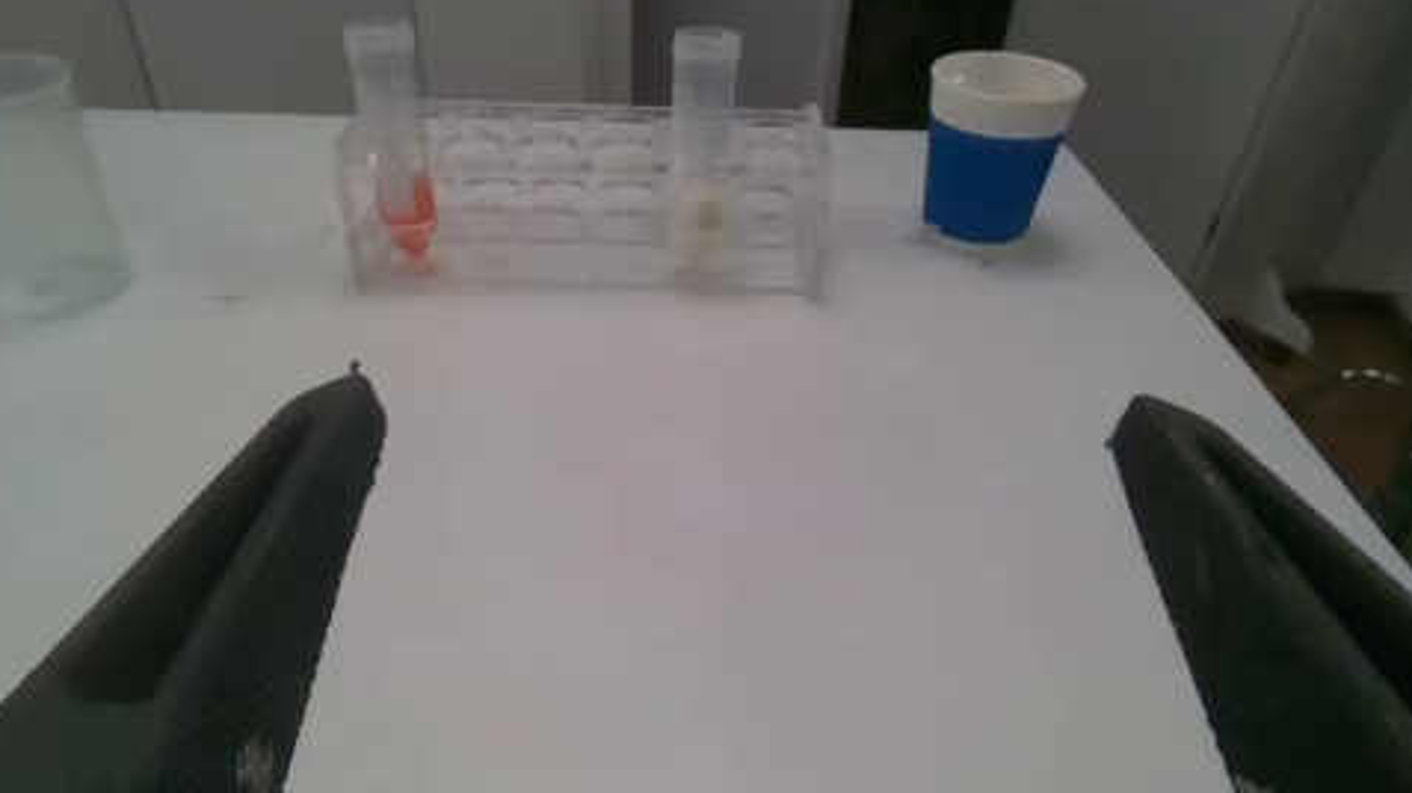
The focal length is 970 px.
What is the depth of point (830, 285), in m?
0.496
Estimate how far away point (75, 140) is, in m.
0.440
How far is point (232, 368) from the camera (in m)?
0.430
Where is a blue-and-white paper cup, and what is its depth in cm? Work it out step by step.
Position in the image: (1007, 96)
Edge pixels: (999, 240), (1010, 54)
Span in the image = sqrt((1010 - 999)^2 + (240 - 54)^2) = 186 px
Actual span: about 10.0 cm
Depth = focal length * actual span / span in the image = 970 * 10.0 / 186 = 52.2 cm
